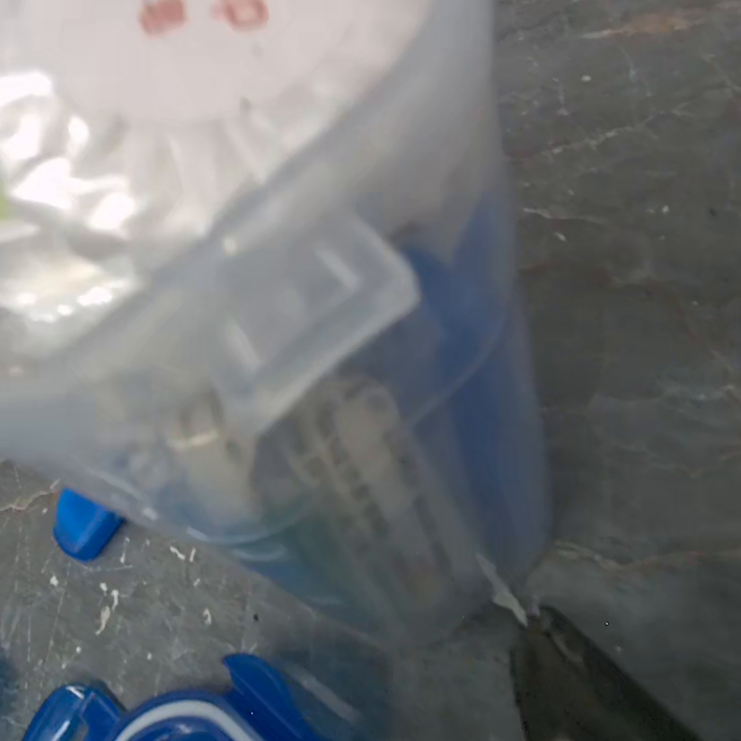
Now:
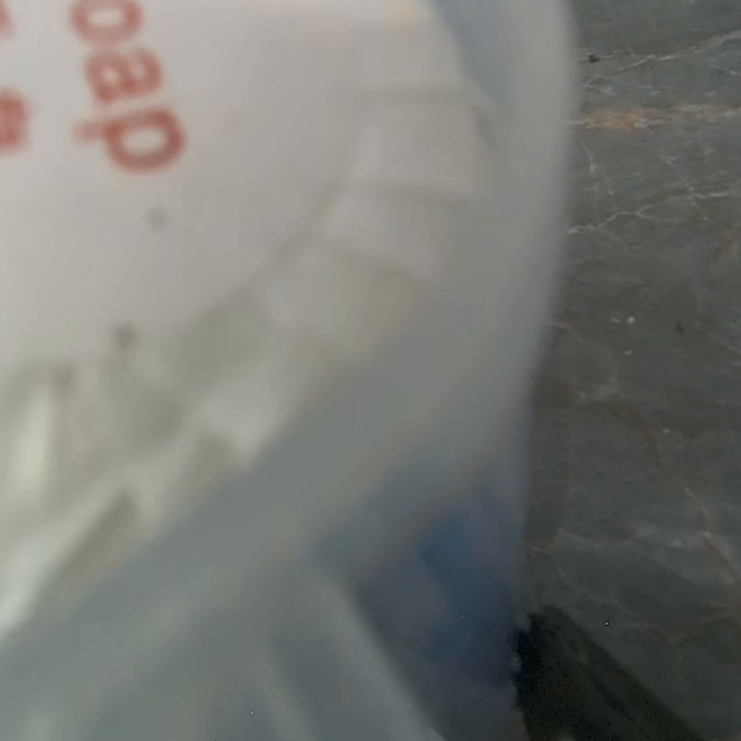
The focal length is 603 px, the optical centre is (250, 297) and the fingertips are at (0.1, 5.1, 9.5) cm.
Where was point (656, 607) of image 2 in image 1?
[680, 450]
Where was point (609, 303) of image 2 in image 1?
[645, 196]
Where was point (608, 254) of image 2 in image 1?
[645, 151]
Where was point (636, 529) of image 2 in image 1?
[664, 388]
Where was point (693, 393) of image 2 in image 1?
[723, 269]
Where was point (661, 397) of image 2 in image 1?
[692, 275]
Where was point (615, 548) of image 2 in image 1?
[645, 405]
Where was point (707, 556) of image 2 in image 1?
[729, 405]
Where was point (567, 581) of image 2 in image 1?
[600, 435]
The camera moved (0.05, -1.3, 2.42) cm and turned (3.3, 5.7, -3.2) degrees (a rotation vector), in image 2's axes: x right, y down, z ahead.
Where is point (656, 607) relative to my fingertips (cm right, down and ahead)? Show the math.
Match in image 1: (680, 450)
Lens distortion: small
With the camera's turn undone = (680, 450) rotated by (-3.3, -5.7, 3.2) degrees = (592, 498)
Parallax in y = 498 − 607 = -109 px
Pixels from centre = 498 − 297 = 201 px
Depth = (focal length × move down − pixels from centre × move ahead) ÷ parallax = (603 × (-1.3) − 201 × 2.42) ÷ (-109) = (-783.9 − 486.42) ÷ (-109) = -1270.32 ÷ (-109) = 11.7 cm
Right of the camera ≈ 7.9 cm
Down from the camera ≈ 5.6 cm
From the fingertips = (right, down, depth) − fingertips = (7.9, 5.6, 11.7) − (0.1, 5.1, 9.5) = (7.8, 0.5, 2.2) cm
Between the fingers? no
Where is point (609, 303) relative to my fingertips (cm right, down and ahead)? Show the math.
Match in image 1: (645, 196)
Lens distortion: small, but non-square pixels can throw off triangulation
Depth ≈ 16.9 cm
Right of the camera = (x − centre x) × depth ÷ focal length = (609 − 250) × 16.9 ÷ 603 = 10.1 cm
Down from the camera = (y − centre y) × depth ÷ focal length = (303 − 297) × 16.9 ÷ 603 = 0.2 cm
From the fingertips = (right, down, depth) − fingertips = (10.1, 0.2, 16.9) − (0.1, 5.1, 9.5) = (10.0, -4.9, 7.4) cm
Between the fingers? no
